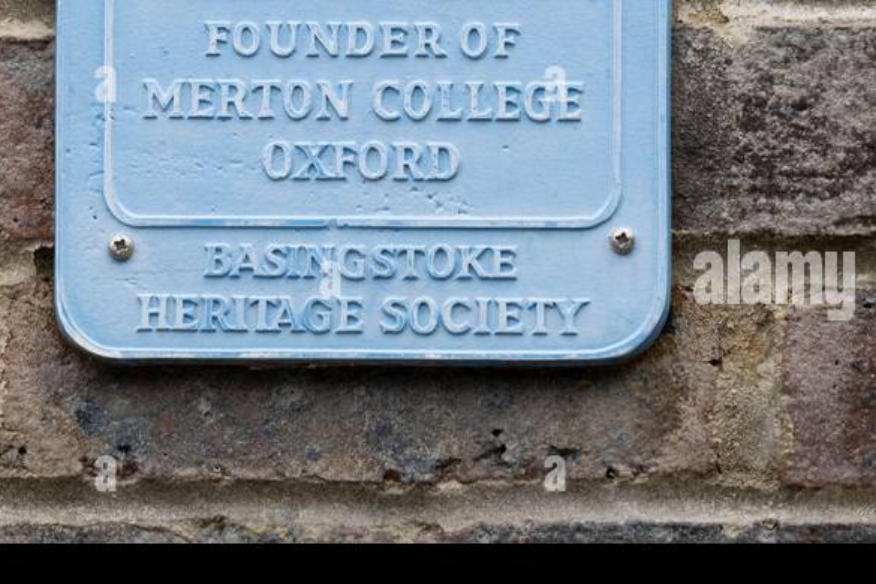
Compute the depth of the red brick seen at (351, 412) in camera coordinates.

Approximately 77.8 centimetres.

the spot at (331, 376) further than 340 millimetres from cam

Yes.

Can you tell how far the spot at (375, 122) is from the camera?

Approximately 77.6 centimetres.

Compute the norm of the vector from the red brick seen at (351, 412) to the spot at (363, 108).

Approximately 9.2 centimetres.

